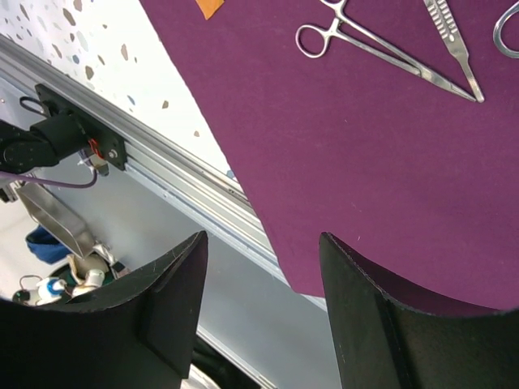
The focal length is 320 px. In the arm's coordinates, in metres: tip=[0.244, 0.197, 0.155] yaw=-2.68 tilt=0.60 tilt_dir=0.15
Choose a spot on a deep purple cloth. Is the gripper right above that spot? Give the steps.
Deep purple cloth: at (343, 145)
Spot straight below the gripper: (368, 120)
Offset right in the picture ≈ -0.016 m
Offset up in the picture ≈ -0.028 m
Picture right, in the arm's axes = (cos(yaw), sin(yaw)) = (cos(-2.68), sin(-2.68)) = (-0.895, -0.445)
Picture up, in the arm's axes = (-sin(yaw), cos(yaw)) = (0.445, -0.895)
Move = offset right × picture right + offset up × picture up = -0.016 × (-0.895, -0.445) + (-0.028) × (0.445, -0.895) = (0.002, 0.032) m
Goal = tip + move = (0.244, 0.197) + (0.002, 0.032) = (0.246, 0.229) m
Length of the move = √(0.002² + 0.032²) = 0.032 m
Lined up (within 0.02 m)? 0.032 ≥ 0.02, so no
